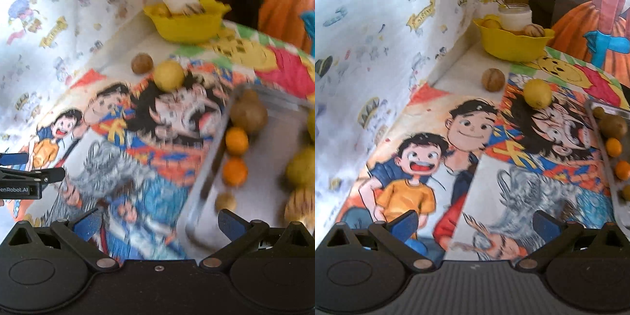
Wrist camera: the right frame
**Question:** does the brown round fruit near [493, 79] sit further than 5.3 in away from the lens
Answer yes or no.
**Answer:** Yes

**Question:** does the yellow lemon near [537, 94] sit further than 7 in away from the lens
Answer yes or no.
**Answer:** Yes

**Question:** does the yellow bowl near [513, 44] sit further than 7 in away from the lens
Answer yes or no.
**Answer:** Yes

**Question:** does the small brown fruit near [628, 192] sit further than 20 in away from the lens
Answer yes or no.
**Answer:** No

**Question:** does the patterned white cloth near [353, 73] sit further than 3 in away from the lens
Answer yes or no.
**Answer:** Yes

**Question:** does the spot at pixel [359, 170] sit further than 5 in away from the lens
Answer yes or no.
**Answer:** Yes

